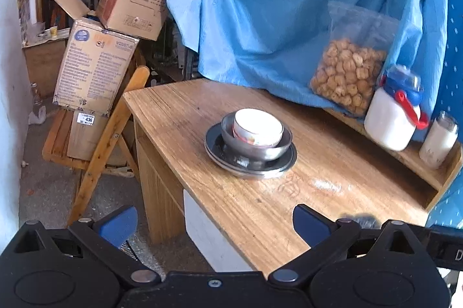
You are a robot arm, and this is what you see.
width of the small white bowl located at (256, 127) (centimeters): 8.2
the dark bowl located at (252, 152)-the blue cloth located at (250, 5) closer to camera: dark bowl
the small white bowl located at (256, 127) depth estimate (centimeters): 38.3
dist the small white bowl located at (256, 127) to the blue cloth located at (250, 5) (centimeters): 42.6
